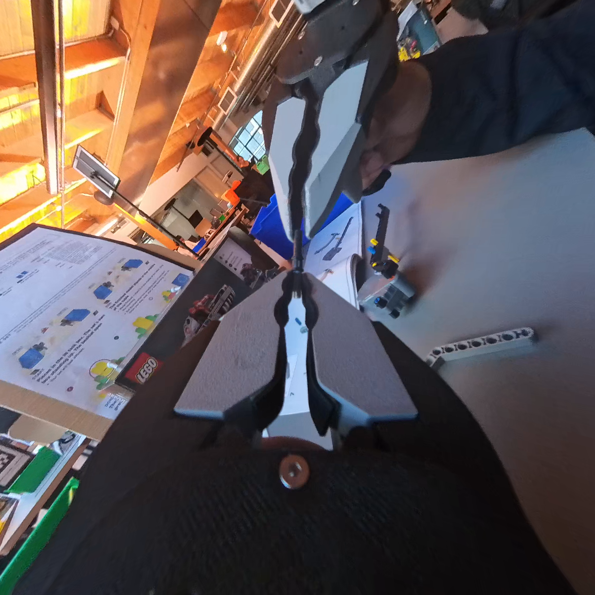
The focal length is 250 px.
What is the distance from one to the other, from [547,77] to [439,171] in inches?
5.46

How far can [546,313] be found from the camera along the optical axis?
14.7cm

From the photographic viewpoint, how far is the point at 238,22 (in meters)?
4.733

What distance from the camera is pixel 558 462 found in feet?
0.359

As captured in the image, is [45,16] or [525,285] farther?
[45,16]

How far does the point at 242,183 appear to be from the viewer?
4457mm

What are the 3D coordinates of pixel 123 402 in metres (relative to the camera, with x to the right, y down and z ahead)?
(-0.242, 0.146, 0.347)

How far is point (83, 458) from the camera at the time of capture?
1.325m

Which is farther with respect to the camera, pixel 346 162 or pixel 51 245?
pixel 51 245

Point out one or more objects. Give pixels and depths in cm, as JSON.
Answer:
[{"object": "grey beam", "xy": [482, 347], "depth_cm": 15.5}, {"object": "table", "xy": [515, 225], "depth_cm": 20.0}, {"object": "partly built grey assembly", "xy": [386, 289], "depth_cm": 21.8}, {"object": "small dark pin", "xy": [297, 257], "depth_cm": 13.9}]

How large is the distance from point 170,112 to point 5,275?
5083 millimetres

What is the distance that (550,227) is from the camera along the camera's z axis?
0.586ft

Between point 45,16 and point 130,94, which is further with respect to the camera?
point 130,94

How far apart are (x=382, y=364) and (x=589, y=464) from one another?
0.110m

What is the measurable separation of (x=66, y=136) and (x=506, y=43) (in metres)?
5.822

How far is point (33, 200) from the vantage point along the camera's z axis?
173.99 inches

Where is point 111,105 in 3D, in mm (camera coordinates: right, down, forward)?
(-3207, -3309, 4309)

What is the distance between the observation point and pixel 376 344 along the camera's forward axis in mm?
85
